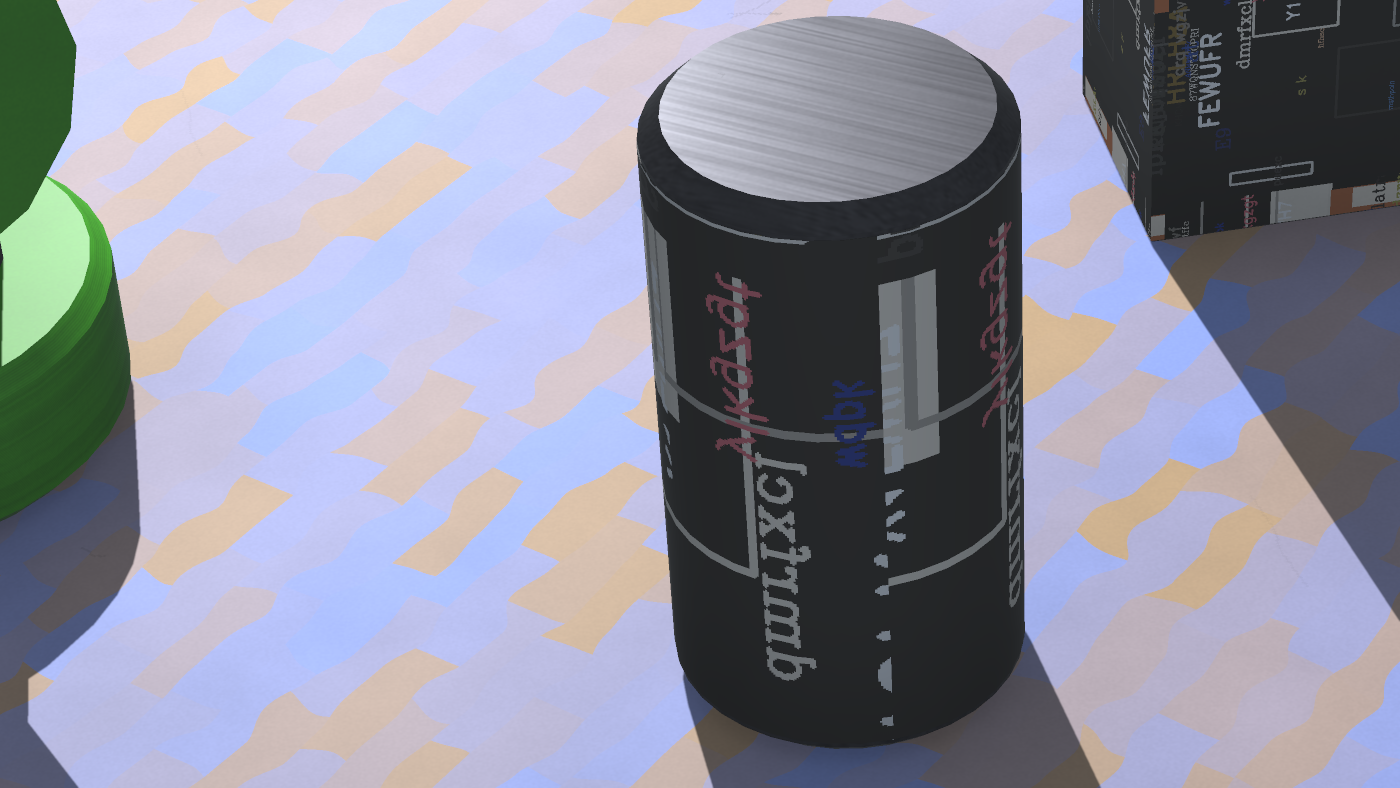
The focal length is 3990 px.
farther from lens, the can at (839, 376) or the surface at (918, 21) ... The surface at (918, 21).
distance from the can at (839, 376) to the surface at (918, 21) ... 27.0 cm.
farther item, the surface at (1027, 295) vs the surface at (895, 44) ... The surface at (1027, 295).
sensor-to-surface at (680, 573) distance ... 72.9 cm.
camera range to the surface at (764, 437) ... 68.8 cm.
